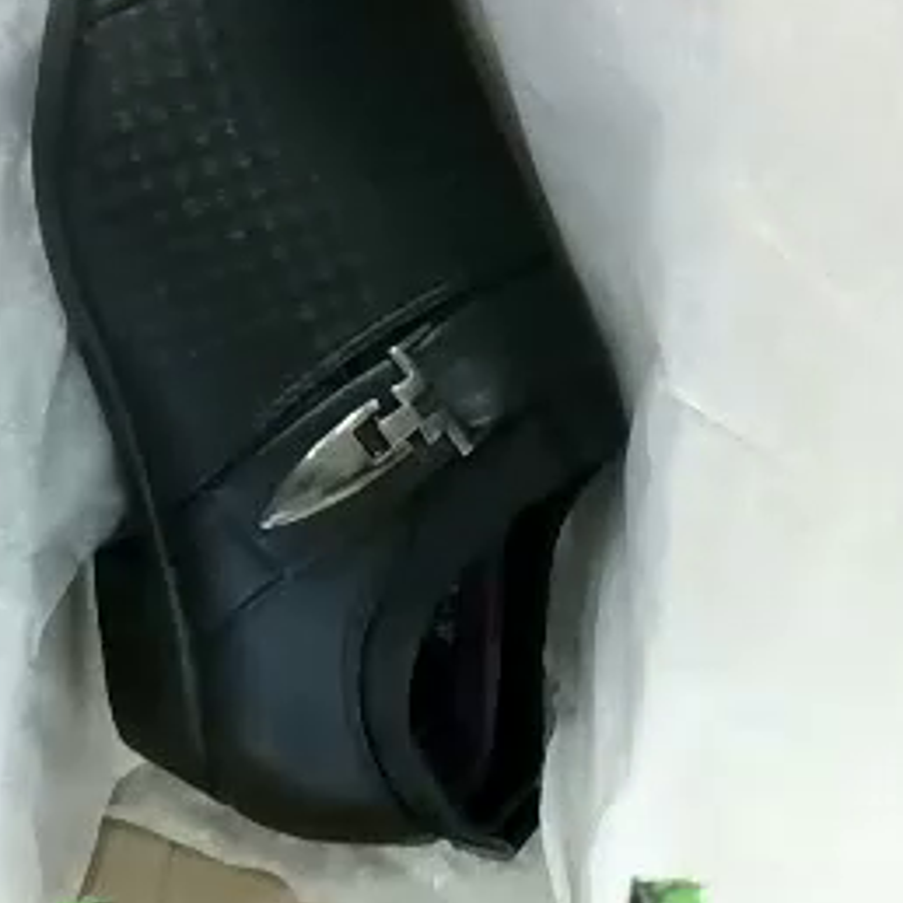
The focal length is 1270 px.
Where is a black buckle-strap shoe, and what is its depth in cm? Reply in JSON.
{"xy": [330, 323], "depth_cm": 22.7}
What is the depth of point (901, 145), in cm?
18.4
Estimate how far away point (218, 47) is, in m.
0.215
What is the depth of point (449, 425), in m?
0.232
